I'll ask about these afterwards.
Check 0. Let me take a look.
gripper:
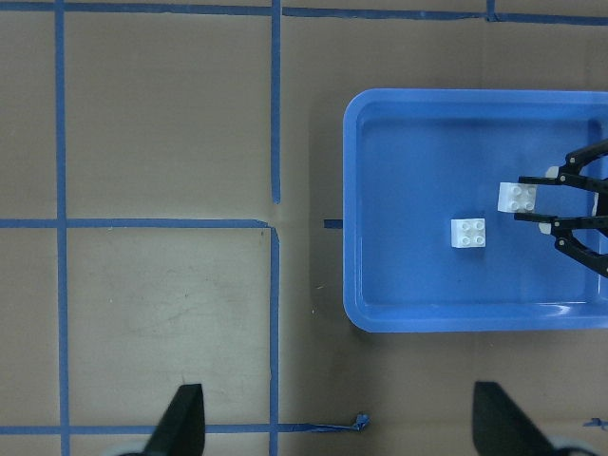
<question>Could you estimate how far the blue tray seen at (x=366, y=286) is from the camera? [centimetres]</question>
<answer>Approx. 51.1 centimetres.</answer>
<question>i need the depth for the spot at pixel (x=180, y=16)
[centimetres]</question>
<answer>Approx. 47.1 centimetres.</answer>
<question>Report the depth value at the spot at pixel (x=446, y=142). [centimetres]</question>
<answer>Approx. 49.8 centimetres.</answer>
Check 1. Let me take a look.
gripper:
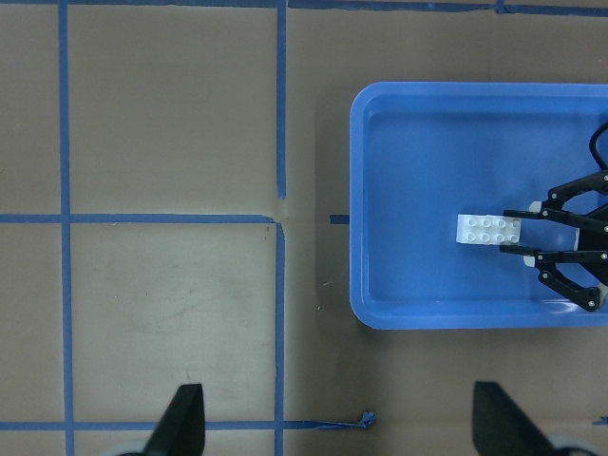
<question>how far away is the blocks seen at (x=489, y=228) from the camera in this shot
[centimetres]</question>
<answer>Approx. 48.9 centimetres.</answer>
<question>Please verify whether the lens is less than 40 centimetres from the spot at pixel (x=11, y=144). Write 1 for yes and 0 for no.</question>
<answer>0</answer>
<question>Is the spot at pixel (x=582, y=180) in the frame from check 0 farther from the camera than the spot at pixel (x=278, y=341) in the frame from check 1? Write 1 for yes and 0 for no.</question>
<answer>0</answer>
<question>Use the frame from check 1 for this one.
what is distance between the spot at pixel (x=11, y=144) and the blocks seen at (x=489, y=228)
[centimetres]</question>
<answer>Approx. 52.6 centimetres.</answer>
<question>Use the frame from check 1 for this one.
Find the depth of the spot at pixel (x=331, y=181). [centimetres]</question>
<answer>Approx. 49.2 centimetres.</answer>
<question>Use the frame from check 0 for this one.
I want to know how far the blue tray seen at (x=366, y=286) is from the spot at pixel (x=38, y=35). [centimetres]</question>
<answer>Approx. 44.6 centimetres.</answer>
